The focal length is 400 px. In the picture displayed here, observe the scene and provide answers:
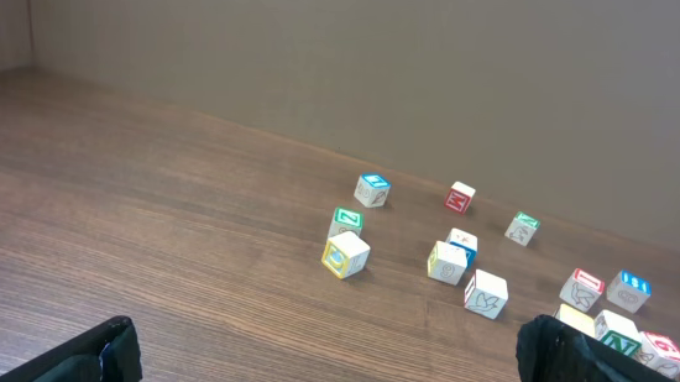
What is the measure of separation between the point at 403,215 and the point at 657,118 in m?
0.382

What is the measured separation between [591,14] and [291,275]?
49.1cm

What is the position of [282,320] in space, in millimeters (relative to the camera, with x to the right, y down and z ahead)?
(-46, 103, 316)

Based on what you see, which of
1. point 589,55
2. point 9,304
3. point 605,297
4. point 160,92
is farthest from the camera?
point 160,92

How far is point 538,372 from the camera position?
0.305ft

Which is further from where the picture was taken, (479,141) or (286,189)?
(479,141)

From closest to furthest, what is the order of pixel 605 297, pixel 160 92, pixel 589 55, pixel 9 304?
pixel 9 304 < pixel 605 297 < pixel 589 55 < pixel 160 92

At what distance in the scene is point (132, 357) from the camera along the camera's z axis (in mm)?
93

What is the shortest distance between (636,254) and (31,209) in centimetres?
76.4

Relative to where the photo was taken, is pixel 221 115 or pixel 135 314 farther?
pixel 221 115

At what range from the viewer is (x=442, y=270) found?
1.334ft

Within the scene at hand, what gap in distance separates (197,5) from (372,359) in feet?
1.694

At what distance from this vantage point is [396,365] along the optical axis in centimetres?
30.7

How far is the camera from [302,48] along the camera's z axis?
570 mm

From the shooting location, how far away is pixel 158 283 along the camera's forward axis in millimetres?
315

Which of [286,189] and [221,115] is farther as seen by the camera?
[221,115]

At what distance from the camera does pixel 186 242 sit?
364 mm

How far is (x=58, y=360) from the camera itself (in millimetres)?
70

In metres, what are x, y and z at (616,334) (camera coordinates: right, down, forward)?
(0.256, 0.133, 0.369)

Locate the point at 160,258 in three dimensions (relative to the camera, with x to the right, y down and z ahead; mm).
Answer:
(-154, 58, 339)

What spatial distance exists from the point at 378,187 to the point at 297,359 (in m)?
0.259

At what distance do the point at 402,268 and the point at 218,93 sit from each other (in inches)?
15.55

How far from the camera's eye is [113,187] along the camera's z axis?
407 mm
